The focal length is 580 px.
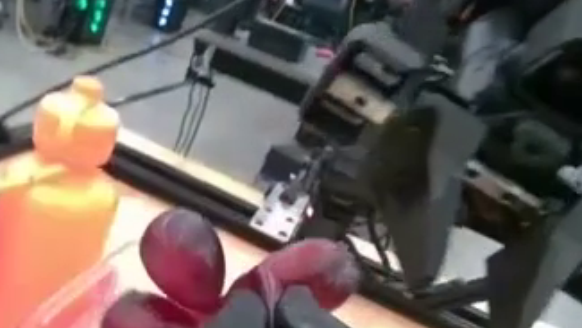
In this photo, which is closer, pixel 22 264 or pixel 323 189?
pixel 22 264

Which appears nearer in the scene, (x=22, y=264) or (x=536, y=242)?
(x=536, y=242)

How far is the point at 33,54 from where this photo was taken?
382.8 centimetres

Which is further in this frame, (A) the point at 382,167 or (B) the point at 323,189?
(B) the point at 323,189

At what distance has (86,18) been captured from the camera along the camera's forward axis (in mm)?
4473

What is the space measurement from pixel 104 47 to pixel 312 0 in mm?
3691

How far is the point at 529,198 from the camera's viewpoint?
27.3cm

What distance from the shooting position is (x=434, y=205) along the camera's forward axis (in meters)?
0.23

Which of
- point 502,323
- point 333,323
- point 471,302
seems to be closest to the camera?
point 333,323

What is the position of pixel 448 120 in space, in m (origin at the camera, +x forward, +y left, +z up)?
(0.246, -0.062, 0.017)

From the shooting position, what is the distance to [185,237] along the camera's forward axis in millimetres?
119

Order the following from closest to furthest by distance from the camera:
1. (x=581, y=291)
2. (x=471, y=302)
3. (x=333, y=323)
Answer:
(x=333, y=323)
(x=581, y=291)
(x=471, y=302)

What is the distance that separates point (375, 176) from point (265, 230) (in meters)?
0.43

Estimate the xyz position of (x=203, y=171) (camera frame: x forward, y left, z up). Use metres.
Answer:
(0.810, 0.125, -0.010)

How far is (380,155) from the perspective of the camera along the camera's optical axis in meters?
0.27

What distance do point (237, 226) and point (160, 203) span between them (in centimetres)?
9.6

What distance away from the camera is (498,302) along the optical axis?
25.3cm

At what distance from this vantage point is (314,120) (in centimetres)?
28.7

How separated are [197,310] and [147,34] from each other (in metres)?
5.32

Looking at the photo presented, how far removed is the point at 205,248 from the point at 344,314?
532 mm

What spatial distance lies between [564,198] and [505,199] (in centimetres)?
2.3

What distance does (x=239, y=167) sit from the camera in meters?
3.01

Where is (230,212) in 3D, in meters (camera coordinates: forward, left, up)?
(0.709, 0.077, -0.060)
